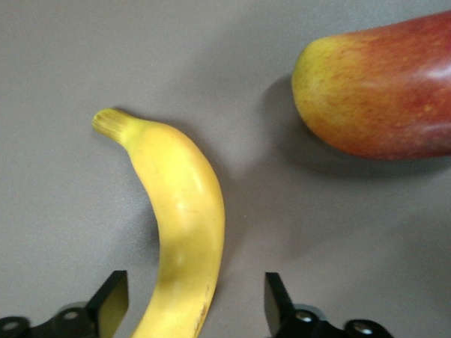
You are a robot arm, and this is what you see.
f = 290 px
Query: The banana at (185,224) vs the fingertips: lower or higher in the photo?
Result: higher
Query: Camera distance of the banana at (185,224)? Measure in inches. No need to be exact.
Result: 6
